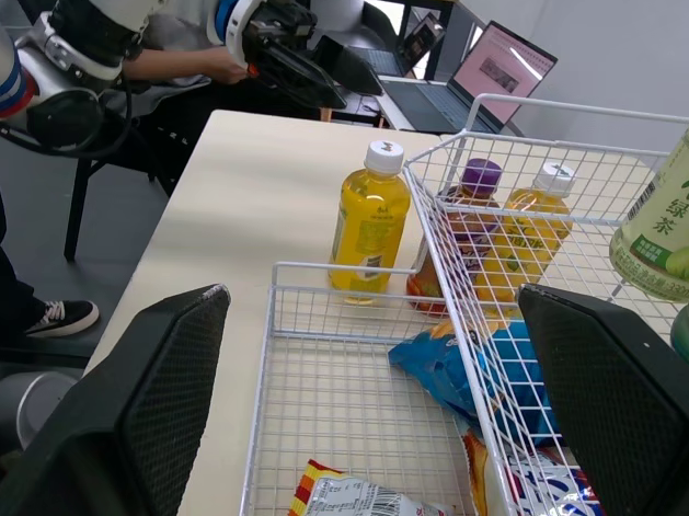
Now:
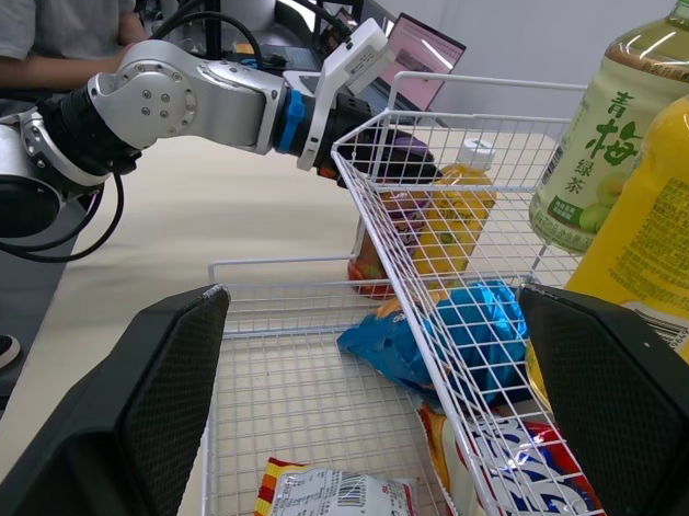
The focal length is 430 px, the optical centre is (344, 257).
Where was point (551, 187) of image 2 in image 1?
[637, 224]
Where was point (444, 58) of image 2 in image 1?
[532, 69]
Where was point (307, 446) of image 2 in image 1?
[347, 454]
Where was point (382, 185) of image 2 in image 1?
[451, 205]
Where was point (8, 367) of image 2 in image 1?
[87, 330]
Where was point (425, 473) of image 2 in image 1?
[462, 502]
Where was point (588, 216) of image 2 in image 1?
[677, 260]
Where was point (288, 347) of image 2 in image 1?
[340, 353]
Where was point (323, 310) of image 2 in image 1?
[378, 320]
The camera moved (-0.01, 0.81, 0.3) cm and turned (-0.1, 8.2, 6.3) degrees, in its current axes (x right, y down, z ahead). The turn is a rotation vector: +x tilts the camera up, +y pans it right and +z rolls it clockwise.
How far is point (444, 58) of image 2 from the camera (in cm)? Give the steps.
Match in image 1: (532, 69)
Lens distortion: small
Without the rotation = (532, 69) rotated by (0.1, -8.2, -6.3) degrees = (442, 62)
Parallax in y = 62 - 58 = 4 px, too small to triangulate
Estimated depth ~ 105.1 cm
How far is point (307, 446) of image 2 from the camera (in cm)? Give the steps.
Match in image 1: (347, 454)
Lens distortion: small
Without the rotation = (347, 454) rotated by (0.1, -8.2, -6.3) degrees = (307, 456)
Parallax in y = 456 - 446 = 10 px
Pixels from centre = 456 - 257 = 199 px
Depth = (focal length * move down - pixels from centre * move ahead) / parallax = (430 * 0.81 - 199 * 0.3) / 10 = (348.3 - 59.7) / 10 = 288.6 / 10 = 28.9 cm
